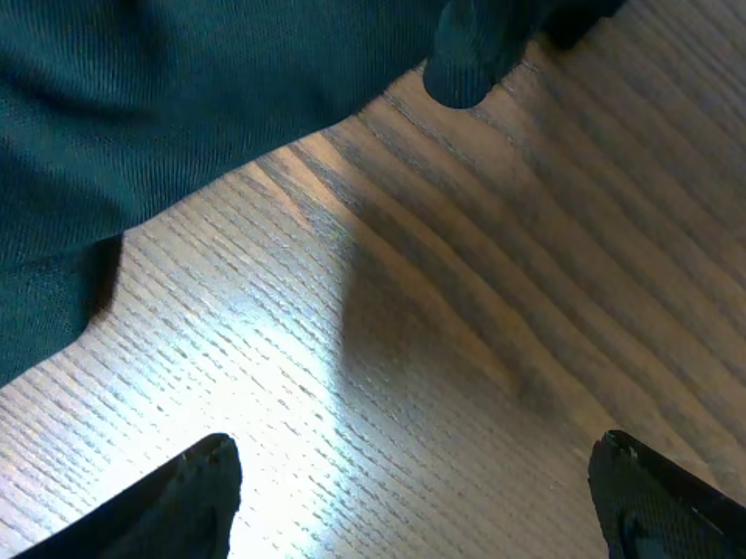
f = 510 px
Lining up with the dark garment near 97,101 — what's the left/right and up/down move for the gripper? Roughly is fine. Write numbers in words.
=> Eight centimetres left, then six centimetres up.
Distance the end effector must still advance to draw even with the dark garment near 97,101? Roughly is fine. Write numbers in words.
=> Five centimetres.
